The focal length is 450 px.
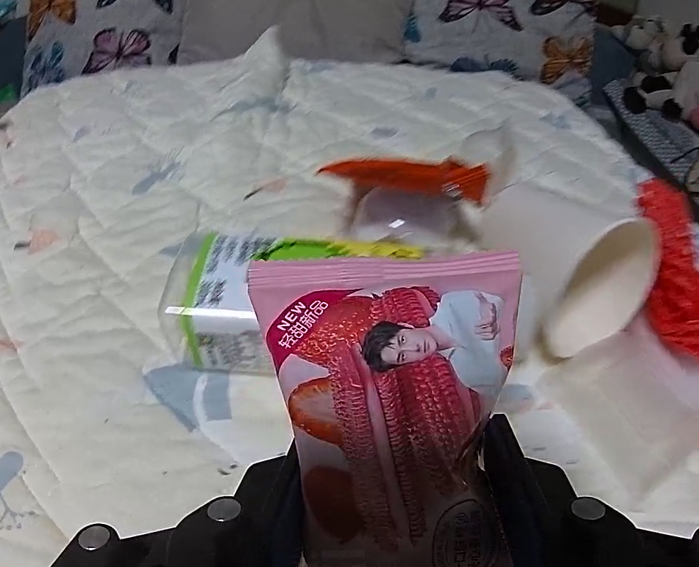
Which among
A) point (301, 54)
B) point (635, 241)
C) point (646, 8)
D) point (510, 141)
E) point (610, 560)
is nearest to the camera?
point (610, 560)

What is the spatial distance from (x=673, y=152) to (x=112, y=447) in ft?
4.32

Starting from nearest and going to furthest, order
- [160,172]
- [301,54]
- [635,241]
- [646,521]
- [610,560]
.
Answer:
[610,560] < [646,521] < [635,241] < [160,172] < [301,54]

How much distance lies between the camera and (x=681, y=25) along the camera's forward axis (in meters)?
0.89

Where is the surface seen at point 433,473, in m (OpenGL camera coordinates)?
(0.018, -0.041, -0.090)

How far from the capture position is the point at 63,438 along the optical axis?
0.552 ft

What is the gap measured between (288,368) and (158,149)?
31.6 cm

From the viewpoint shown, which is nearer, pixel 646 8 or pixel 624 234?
pixel 624 234

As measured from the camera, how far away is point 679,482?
0.16 m

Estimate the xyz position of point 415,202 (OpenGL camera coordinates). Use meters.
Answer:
(0.036, 0.046, -0.247)

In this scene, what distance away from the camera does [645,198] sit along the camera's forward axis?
0.669 ft

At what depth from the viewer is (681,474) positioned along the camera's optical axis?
0.16m

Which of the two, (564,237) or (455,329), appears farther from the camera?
(564,237)

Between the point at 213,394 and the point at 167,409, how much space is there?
0.02 metres

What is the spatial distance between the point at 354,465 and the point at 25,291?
252 millimetres

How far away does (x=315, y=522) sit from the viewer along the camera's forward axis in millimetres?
89

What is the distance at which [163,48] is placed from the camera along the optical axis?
99.2cm

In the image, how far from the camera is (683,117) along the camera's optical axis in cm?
95.0

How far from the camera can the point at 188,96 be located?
42.6 centimetres

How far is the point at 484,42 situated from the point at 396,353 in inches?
45.37

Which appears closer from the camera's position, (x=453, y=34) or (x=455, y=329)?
(x=455, y=329)

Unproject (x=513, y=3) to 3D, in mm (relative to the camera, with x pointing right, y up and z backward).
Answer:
(403, 750, -961)

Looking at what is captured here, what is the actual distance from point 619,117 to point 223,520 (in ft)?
4.89
